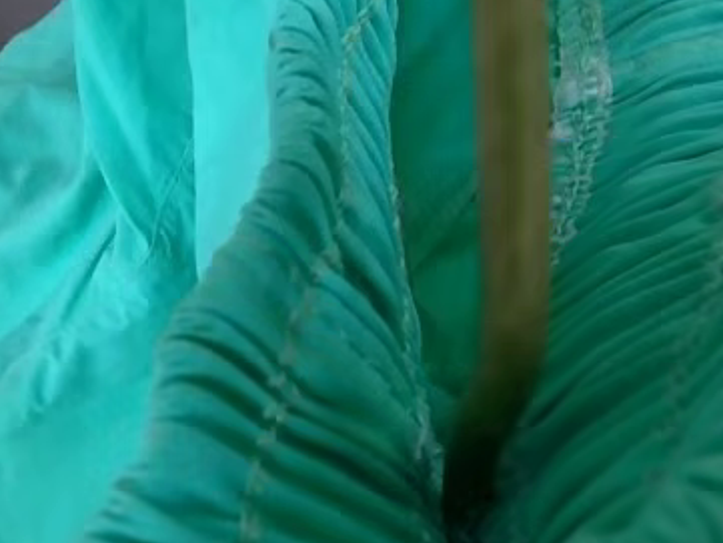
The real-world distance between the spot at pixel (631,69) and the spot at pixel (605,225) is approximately 21 millimetres.
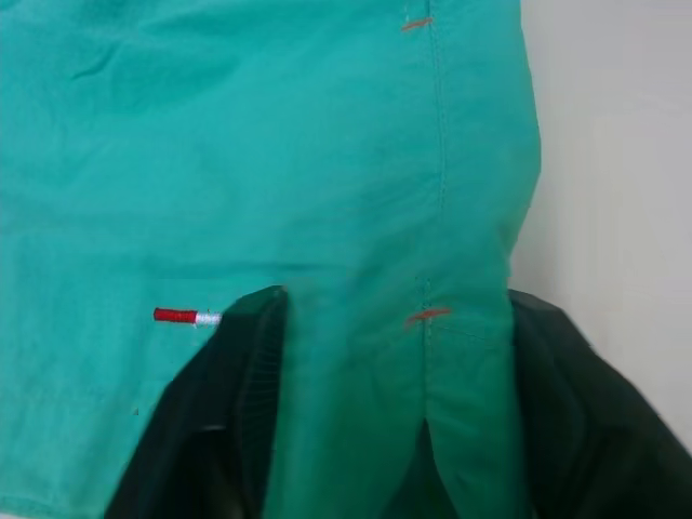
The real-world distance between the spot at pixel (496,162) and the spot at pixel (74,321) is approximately 121 millimetres.
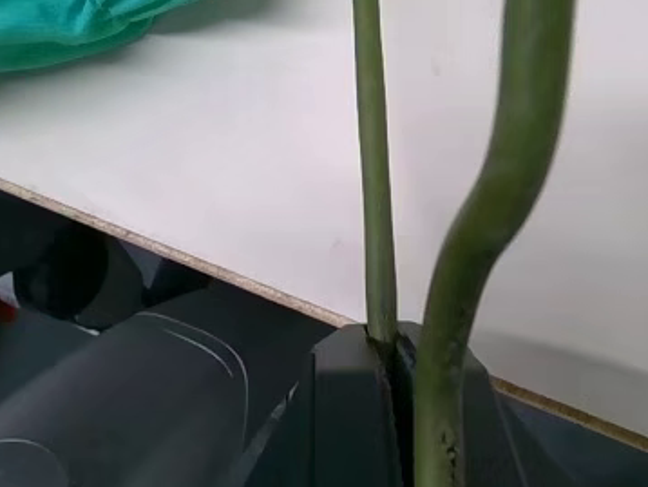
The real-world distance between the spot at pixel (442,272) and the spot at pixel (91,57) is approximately 112 millimetres.
